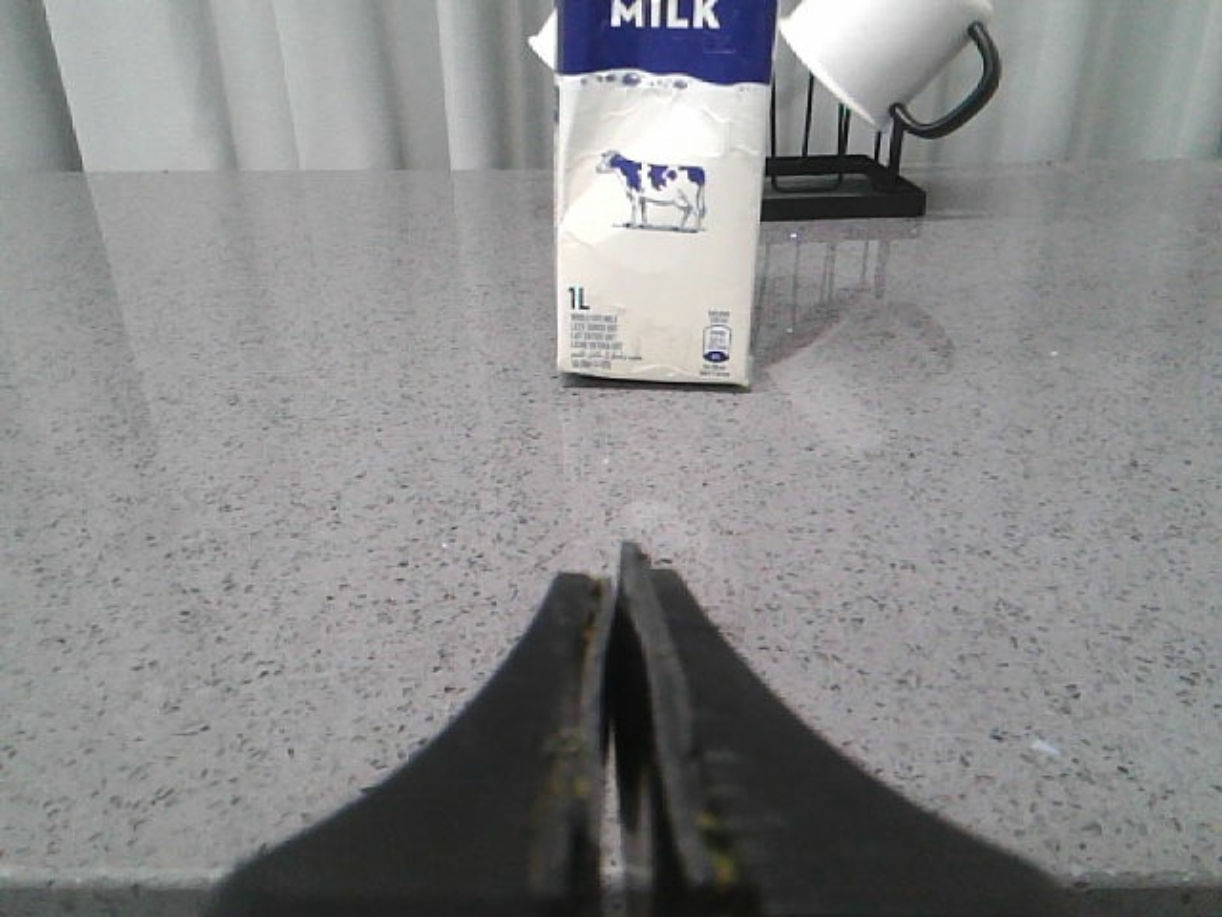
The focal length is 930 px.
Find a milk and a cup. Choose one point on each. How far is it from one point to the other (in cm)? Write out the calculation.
Milk: pixel (659, 77), depth ≈ 31.2 cm
Cup: pixel (875, 52), depth ≈ 51.7 cm
Gap across the image ≈ 15.5 cm
Depth gap = 51.7 − 31.2 = 20.5 cm
Total distance = √(gap across the image² + depth gap²) = √(15.5² + 20.5²) = 25.7 cm
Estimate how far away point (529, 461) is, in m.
0.313
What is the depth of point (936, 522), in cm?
27.4
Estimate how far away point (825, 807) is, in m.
0.067
